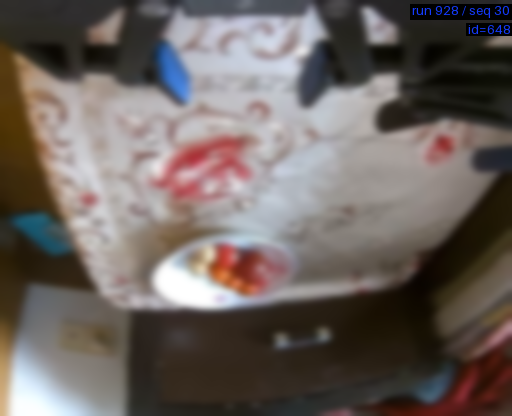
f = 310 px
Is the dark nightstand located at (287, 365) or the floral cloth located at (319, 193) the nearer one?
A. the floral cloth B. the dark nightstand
A
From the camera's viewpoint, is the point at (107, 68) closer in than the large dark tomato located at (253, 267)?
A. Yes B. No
A
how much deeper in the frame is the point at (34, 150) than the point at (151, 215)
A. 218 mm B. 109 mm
A
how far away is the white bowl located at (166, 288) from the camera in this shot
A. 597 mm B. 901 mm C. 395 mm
C
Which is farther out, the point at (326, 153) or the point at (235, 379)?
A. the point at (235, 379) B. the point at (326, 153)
A
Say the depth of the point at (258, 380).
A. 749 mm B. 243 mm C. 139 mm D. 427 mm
D
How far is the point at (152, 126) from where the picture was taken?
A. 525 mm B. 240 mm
B
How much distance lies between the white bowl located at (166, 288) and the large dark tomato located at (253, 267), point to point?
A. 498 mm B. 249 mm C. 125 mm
C
